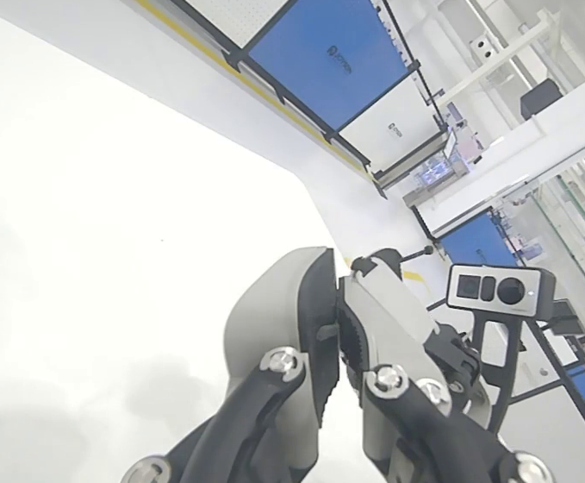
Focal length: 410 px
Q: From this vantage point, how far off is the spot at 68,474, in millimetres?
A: 225
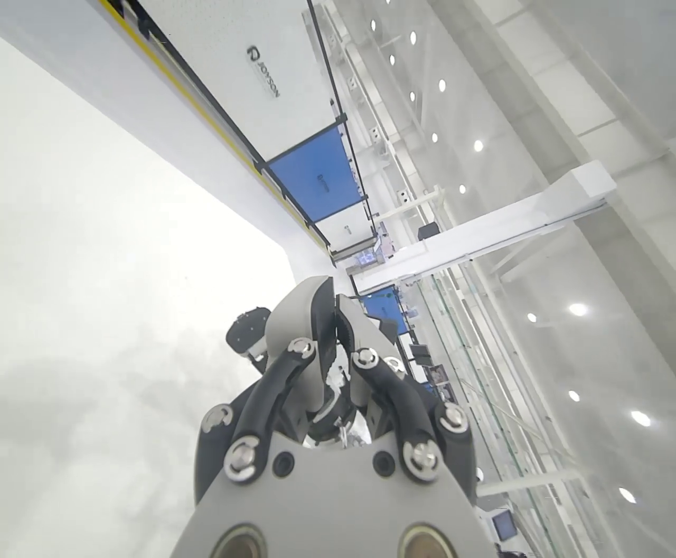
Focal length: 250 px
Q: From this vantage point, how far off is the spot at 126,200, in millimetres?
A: 301
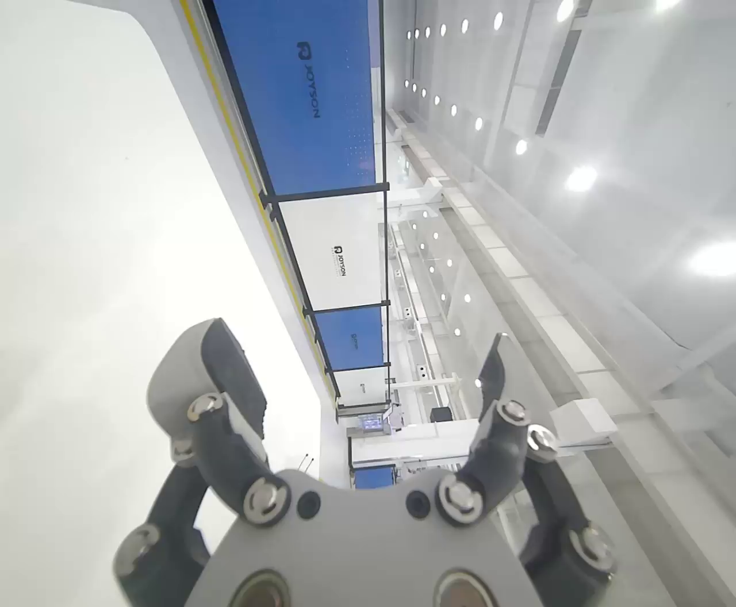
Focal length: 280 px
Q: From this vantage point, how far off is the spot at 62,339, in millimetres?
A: 174
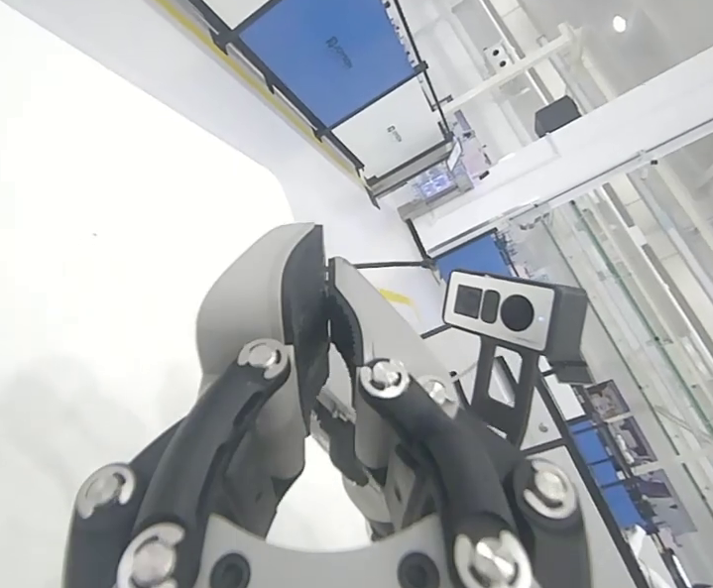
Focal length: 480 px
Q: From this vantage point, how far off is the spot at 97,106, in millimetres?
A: 394
